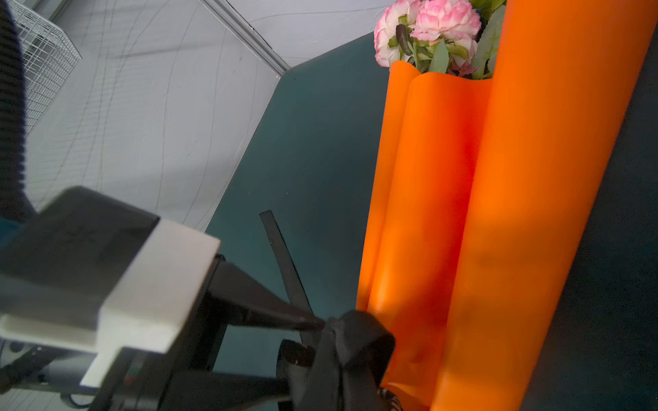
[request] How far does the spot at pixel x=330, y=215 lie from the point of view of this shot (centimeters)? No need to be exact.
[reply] 32
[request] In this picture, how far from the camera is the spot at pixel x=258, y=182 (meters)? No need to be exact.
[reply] 0.50
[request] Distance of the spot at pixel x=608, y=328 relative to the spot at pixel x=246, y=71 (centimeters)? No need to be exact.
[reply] 75
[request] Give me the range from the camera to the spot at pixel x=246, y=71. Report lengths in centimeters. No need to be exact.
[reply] 63
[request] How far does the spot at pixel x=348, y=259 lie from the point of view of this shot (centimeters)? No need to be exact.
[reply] 27
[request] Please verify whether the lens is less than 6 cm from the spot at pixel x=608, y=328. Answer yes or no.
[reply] No.
